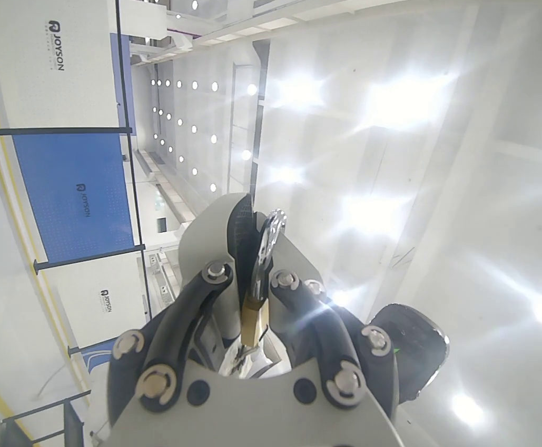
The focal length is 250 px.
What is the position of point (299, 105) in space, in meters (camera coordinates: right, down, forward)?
(0.610, -2.473, 5.235)

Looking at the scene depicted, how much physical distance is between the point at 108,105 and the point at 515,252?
4.631 metres

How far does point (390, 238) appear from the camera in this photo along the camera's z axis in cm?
416.9

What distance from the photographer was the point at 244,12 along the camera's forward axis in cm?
568.0

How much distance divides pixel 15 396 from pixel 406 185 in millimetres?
4862

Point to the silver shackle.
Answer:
(268, 237)

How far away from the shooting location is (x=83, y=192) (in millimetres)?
2615

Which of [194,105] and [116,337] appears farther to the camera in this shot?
[194,105]

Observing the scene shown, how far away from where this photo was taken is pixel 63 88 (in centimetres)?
212.5

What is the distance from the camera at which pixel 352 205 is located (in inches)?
182.77

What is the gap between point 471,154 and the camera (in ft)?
9.870

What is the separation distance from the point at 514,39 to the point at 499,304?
2.989 metres

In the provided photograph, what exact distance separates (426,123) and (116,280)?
15.502 ft

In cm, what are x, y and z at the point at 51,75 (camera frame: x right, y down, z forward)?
(-196.6, -132.8, 203.8)

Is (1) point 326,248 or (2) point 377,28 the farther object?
(1) point 326,248

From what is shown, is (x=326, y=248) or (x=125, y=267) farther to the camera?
(x=326, y=248)

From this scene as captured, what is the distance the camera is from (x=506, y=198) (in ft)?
9.101

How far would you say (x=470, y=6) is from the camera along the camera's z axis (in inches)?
107.73
